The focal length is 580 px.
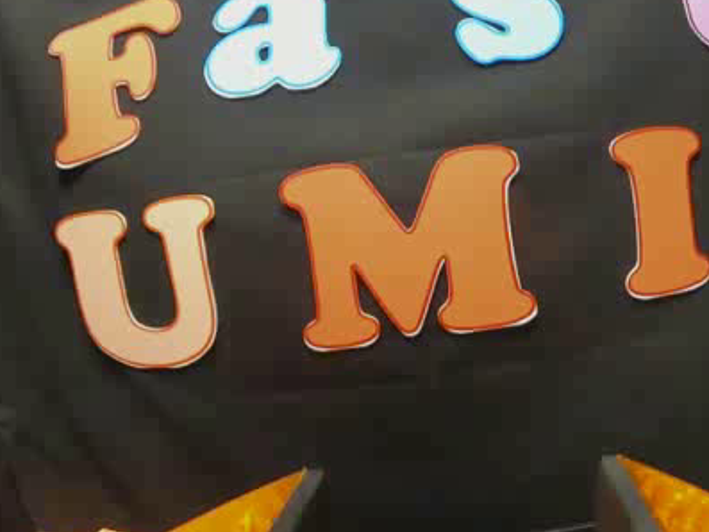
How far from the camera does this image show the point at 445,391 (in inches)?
36.75

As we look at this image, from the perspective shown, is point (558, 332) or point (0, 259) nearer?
point (558, 332)

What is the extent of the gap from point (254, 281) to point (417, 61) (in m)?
0.493

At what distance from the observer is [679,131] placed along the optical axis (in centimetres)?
86.0

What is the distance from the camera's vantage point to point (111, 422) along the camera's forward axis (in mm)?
1017

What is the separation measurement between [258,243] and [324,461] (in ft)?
1.435

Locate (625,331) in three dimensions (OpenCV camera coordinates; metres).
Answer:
(0.449, 0.130, 0.899)

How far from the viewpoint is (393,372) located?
3.084ft

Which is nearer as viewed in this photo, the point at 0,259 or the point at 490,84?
the point at 490,84

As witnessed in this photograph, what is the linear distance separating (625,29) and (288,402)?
94.3cm

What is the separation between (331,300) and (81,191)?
0.517m

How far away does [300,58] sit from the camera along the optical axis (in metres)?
0.937

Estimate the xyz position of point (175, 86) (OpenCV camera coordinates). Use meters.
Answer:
(-0.328, -0.355, 0.962)

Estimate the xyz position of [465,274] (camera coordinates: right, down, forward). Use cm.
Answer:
(17.4, 1.5, 91.4)

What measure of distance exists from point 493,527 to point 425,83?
894 millimetres

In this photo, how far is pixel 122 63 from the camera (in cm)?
97.6

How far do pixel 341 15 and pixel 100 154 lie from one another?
51.3 centimetres

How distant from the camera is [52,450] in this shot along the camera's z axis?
1.010 metres

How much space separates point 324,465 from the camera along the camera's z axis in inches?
37.93

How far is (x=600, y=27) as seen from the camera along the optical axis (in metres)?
0.867
